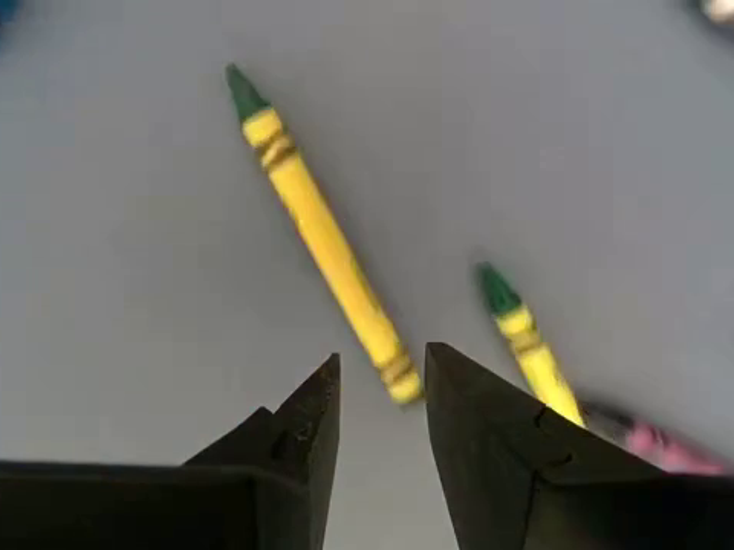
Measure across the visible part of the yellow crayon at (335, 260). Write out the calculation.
Physical size ≈ 9.7 cm
Opposite edges: (229, 66), (413, 401)
Size in the image = √((413 - 229)² + (401 - 66)²) = 382 px
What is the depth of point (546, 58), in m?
0.12
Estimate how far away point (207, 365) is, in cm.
13.3
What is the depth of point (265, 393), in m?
0.14
